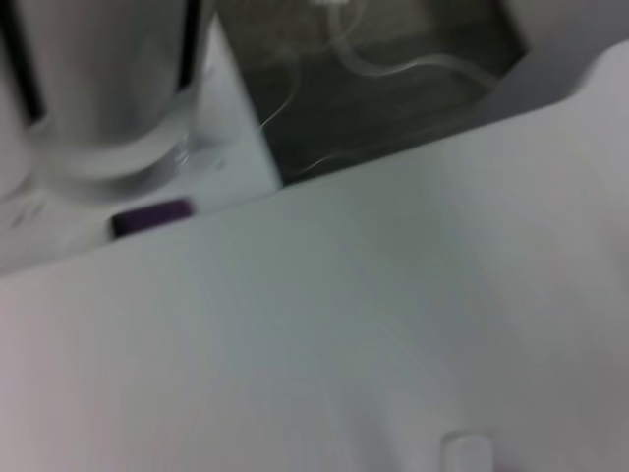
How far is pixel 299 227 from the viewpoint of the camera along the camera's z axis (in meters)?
0.270

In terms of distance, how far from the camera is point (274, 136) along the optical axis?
1.133 metres

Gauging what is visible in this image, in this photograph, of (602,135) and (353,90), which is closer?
(602,135)

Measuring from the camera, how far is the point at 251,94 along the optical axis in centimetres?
114.5

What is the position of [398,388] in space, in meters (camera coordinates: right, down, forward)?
(0.034, 0.066, 0.261)

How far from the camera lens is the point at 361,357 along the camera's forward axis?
260mm

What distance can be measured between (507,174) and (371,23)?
41.75 inches

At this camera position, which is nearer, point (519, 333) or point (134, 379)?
point (134, 379)

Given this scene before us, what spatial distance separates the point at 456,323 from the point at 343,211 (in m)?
0.074

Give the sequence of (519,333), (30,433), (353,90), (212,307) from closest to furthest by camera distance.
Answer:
1. (30,433)
2. (212,307)
3. (519,333)
4. (353,90)

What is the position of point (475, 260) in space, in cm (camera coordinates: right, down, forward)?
(7.5, 1.1, 29.1)

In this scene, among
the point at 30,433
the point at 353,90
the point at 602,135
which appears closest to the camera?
the point at 30,433

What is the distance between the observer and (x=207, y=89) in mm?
827

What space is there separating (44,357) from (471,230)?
197 mm

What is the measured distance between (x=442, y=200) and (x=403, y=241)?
0.105ft

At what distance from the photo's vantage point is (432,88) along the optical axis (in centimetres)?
127.8

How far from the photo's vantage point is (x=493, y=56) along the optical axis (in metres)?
1.347

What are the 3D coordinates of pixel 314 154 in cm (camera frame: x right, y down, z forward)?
(-1.3, -15.9, 114.9)

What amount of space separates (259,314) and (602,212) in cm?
19.5

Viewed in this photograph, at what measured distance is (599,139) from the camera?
0.335m

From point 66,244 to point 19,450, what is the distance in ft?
1.746

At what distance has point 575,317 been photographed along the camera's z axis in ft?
0.975

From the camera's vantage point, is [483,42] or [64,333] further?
[483,42]
